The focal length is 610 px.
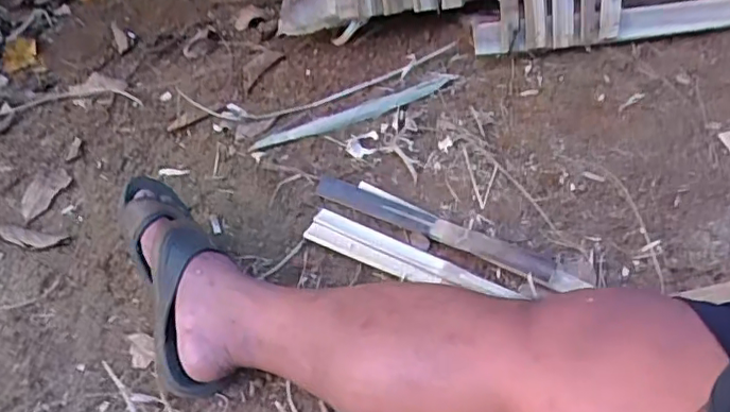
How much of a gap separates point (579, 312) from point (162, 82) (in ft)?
2.818

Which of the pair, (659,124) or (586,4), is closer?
(659,124)

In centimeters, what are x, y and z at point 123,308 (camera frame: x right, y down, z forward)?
(-29.2, 12.4, 74.0)

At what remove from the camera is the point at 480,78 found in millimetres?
923

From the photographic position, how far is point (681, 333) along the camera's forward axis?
1.244ft

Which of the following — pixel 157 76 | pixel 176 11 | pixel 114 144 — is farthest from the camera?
pixel 176 11

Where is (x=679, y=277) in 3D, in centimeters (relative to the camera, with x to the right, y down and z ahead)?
(36.3, 8.3, 70.7)

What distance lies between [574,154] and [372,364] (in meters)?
0.470

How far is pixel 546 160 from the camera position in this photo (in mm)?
822

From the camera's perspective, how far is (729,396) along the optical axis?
28.0 cm

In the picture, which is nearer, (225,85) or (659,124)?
(659,124)

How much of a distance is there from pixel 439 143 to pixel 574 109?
197 millimetres

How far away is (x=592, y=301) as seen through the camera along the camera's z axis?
42.1 centimetres

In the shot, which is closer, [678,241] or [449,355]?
[449,355]

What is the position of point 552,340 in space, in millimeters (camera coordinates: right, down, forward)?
(126, 90, 411)

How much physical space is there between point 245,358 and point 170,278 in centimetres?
12.9

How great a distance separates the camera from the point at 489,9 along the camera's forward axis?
1.024 metres

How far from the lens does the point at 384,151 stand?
85.5 cm

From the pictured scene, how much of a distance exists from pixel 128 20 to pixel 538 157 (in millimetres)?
911

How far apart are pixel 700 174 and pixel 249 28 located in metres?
0.779

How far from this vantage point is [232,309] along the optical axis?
61.5 cm

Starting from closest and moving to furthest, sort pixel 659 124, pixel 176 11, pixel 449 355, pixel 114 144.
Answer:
pixel 449 355
pixel 659 124
pixel 114 144
pixel 176 11

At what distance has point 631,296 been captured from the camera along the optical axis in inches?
16.43
